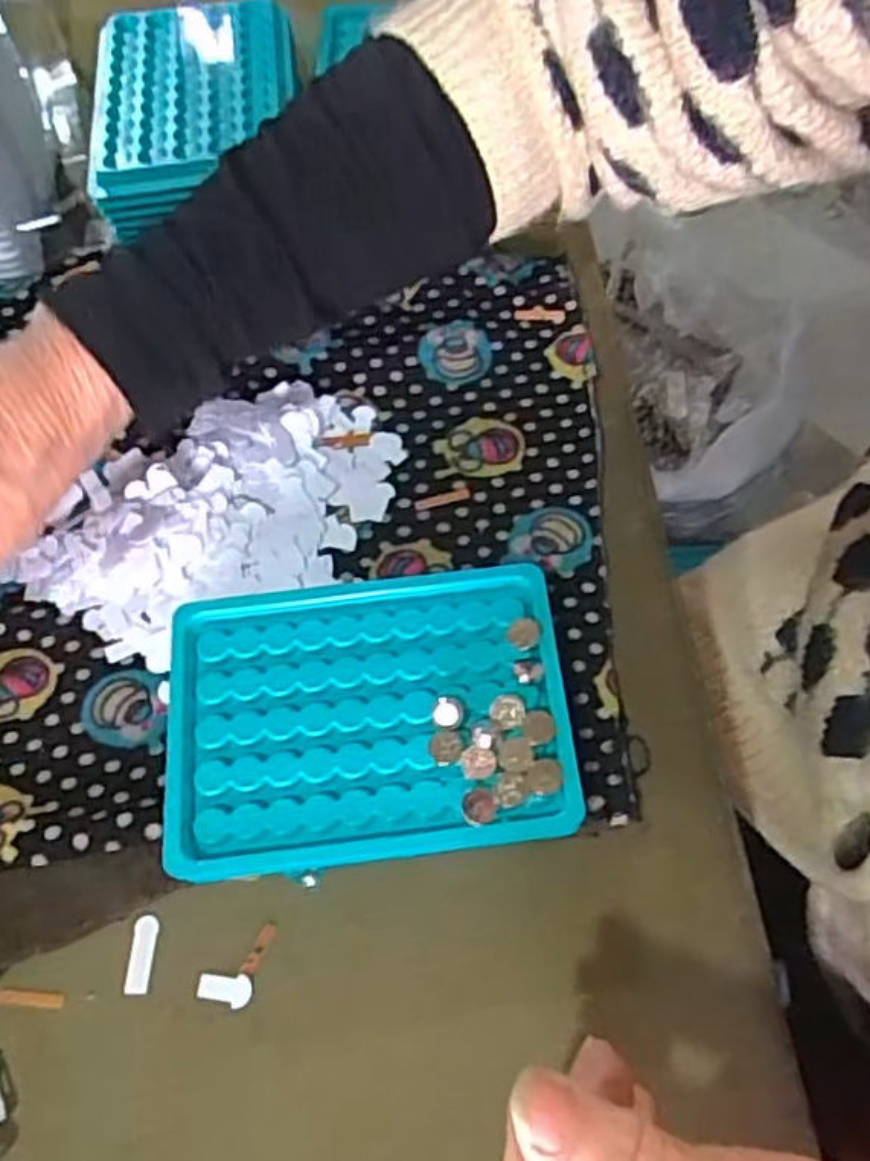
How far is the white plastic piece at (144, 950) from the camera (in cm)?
30.7
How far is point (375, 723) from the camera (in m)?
0.31
